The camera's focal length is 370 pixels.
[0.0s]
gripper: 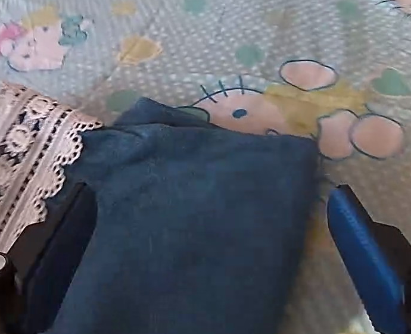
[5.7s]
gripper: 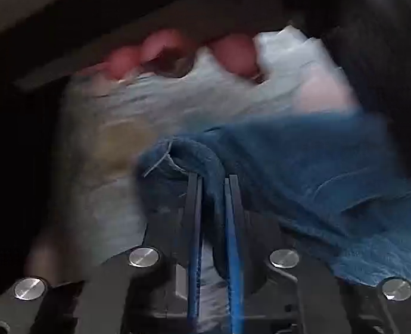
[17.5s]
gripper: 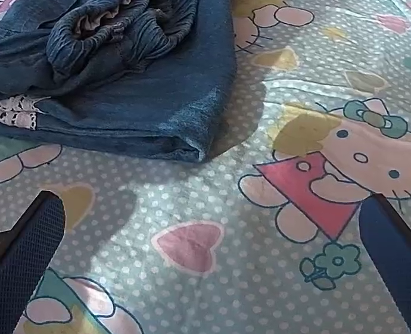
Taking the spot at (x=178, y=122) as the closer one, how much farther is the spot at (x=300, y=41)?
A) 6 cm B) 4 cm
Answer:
A)
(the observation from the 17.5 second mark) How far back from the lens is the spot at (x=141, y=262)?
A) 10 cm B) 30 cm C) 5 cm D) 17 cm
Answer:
D)
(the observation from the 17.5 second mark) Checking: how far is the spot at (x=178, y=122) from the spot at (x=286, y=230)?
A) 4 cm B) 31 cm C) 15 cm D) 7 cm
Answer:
D)
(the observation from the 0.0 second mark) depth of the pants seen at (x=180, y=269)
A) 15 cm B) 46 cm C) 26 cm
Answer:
A)
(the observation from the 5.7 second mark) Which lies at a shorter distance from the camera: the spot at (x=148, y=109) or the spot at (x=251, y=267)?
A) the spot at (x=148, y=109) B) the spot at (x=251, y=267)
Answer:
B)
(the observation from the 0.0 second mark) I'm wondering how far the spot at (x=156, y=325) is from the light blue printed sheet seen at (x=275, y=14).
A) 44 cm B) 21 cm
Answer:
B)
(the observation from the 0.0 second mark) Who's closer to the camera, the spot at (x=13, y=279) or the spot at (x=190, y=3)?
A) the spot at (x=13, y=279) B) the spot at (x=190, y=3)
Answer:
A)
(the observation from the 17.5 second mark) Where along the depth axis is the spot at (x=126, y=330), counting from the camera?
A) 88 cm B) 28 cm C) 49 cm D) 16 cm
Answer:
D)
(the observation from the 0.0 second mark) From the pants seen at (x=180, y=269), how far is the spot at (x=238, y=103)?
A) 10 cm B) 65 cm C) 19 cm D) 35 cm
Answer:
A)
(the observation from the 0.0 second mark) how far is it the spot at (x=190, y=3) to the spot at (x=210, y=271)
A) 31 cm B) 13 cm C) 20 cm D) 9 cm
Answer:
C)
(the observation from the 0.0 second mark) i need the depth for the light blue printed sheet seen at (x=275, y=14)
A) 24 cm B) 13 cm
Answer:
A)
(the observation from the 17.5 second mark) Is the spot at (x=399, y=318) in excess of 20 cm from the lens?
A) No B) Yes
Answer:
A)
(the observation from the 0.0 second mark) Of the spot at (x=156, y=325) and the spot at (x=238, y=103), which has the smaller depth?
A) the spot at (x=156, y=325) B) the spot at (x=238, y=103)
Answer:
A)
